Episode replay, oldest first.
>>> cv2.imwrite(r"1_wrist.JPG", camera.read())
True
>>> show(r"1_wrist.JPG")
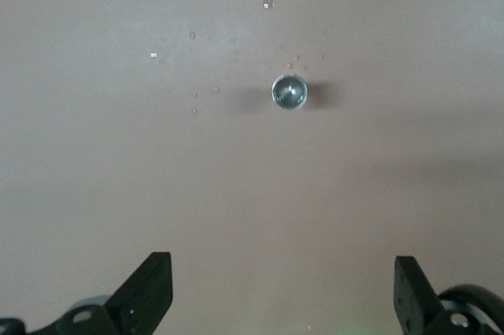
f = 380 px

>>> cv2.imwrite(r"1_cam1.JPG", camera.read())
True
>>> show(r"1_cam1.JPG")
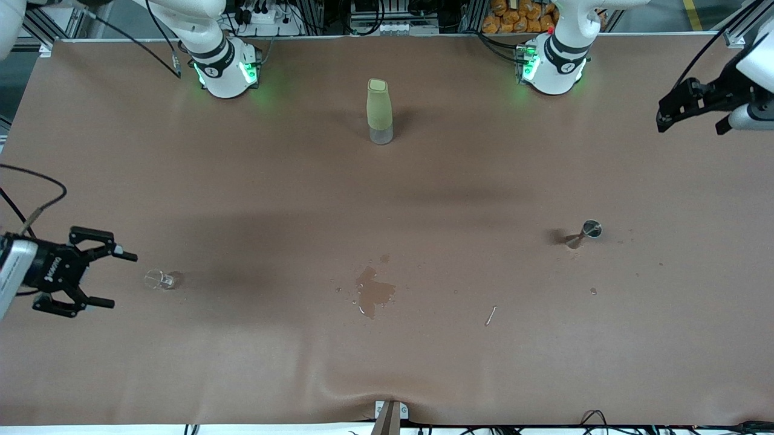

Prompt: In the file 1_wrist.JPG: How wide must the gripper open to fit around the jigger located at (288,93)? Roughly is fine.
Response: The jigger located at (288,93): about 0.05m.

